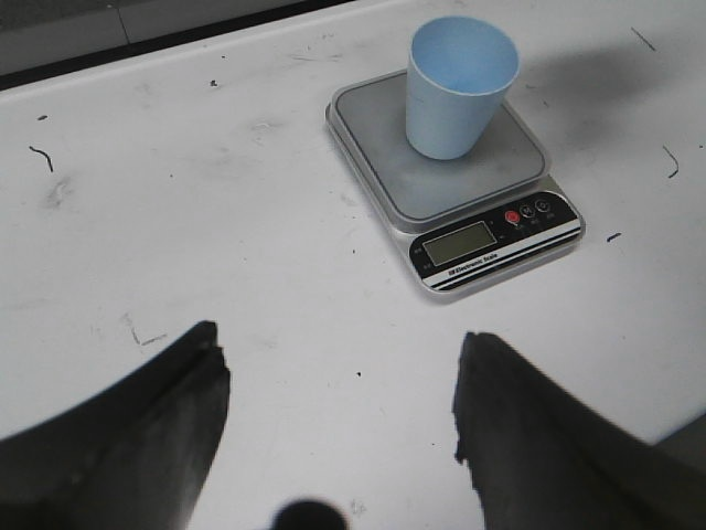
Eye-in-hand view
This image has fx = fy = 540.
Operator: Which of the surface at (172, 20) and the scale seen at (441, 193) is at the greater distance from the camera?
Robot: surface at (172, 20)
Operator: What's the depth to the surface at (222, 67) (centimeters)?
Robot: 51.3
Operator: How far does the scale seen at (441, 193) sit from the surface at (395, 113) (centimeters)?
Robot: 8.4
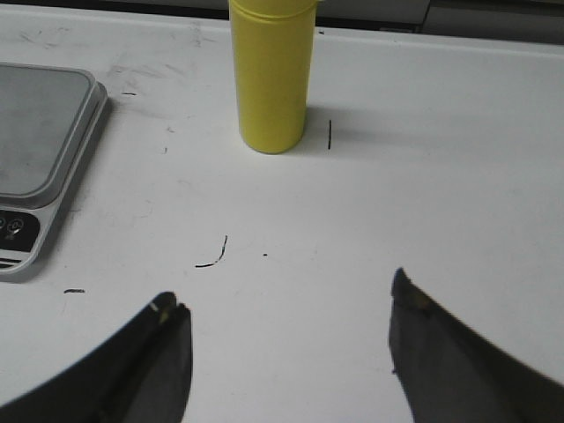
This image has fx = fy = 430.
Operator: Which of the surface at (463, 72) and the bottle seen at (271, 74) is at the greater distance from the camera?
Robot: surface at (463, 72)
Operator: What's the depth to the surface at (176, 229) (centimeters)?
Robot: 36.5
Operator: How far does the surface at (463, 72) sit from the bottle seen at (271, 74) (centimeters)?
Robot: 26.8
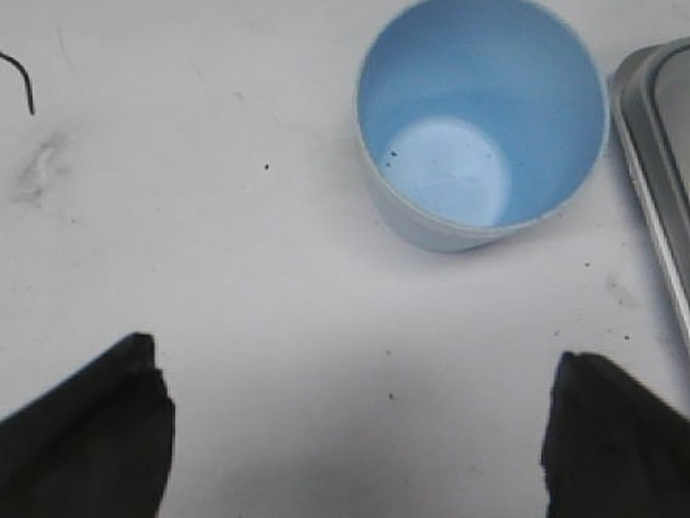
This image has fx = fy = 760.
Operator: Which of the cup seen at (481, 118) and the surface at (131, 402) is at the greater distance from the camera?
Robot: cup seen at (481, 118)
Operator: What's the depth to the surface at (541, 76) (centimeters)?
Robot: 24.7
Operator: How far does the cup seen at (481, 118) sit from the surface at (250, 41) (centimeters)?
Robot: 10.0
